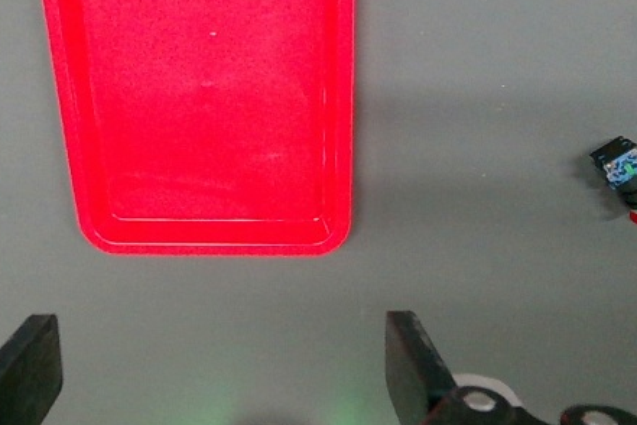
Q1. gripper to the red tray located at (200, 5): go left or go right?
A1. Left.

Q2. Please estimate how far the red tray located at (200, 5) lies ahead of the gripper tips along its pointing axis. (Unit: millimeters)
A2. About 348 mm.

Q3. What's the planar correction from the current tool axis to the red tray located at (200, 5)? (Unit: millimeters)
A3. 44 mm to the left, then 150 mm up.

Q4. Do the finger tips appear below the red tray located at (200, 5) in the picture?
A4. Yes.

